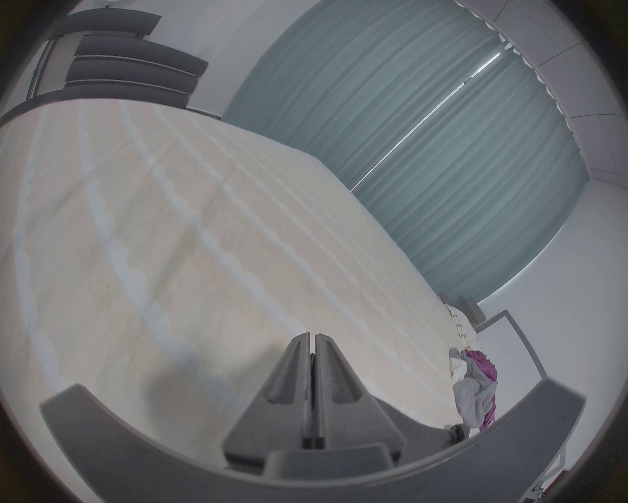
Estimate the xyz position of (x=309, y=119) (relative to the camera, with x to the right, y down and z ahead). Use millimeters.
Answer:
(-27, -1158, 1266)

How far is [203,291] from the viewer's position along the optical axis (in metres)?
0.11

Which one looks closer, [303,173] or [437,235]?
[303,173]

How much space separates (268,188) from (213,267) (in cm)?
20.6

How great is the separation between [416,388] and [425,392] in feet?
0.14

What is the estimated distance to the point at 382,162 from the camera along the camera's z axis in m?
1.20

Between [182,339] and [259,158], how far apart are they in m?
0.41

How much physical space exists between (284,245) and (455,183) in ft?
4.97

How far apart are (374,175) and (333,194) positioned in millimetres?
833

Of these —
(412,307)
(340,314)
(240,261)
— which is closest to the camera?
(240,261)

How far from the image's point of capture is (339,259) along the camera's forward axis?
306 mm

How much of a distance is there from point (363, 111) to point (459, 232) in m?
1.28

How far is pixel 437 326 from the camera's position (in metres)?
0.55

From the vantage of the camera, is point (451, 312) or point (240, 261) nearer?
point (240, 261)

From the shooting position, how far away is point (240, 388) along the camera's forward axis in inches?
3.45

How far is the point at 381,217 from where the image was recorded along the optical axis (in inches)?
53.27

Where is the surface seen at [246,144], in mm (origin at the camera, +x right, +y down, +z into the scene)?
(-171, -274, 377)

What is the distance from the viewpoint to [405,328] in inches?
12.65

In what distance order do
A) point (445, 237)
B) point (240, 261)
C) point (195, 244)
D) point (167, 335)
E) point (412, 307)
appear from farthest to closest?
1. point (445, 237)
2. point (412, 307)
3. point (240, 261)
4. point (195, 244)
5. point (167, 335)

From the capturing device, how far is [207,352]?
9.0cm

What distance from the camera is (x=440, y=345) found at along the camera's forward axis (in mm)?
435

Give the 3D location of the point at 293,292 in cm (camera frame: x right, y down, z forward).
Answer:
(-2.1, 4.4, 17.9)

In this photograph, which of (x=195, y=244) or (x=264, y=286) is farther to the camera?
(x=264, y=286)
